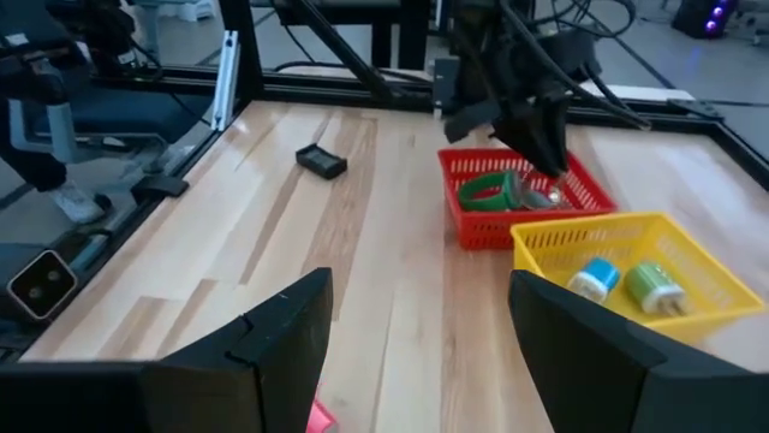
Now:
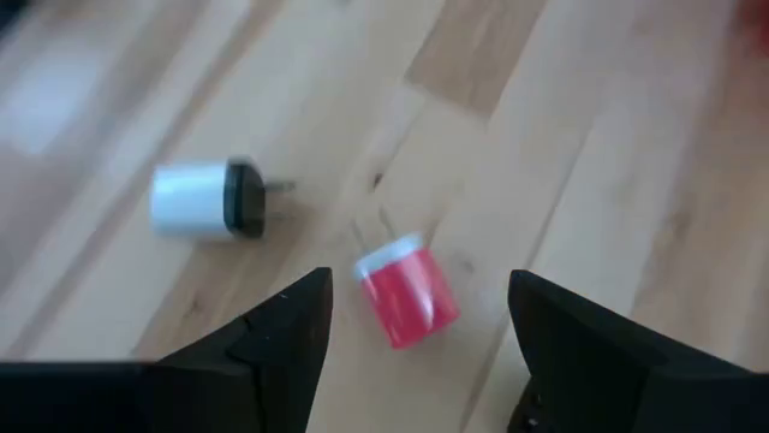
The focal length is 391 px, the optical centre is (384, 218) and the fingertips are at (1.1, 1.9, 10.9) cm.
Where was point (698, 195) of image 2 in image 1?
[456, 325]
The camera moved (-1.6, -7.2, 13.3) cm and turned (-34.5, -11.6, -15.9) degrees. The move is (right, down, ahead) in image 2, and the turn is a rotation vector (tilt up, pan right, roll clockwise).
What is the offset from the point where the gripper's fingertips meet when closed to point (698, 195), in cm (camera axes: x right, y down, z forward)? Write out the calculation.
Match in image 1: (456, 325)
Lens distortion: small
With the camera's turn undone = (456, 325) rotated by (34.5, 11.6, 15.9) degrees = (544, 113)
Shift in x = 544 - 698 = -154 px
Pixels from centre = 544 - 384 = 160 px
Depth = (focal length * move right - pixels from centre * move ahead) / shift = (391 * (-1.6) - 160 * 13.3) / (-154) = (-625.6 - 2128) / (-154) = -2753.6 / (-154) = 17.9 cm
Right of the camera: about 14.6 cm
Down from the camera: about -1.1 cm
Offset = (right, down, depth) - fingertips = (14.6, -1.1, 17.9) - (1.1, 1.9, 10.9) = (13.5, -3.0, 7.0) cm
Would the fingertips close on that exact spot? no
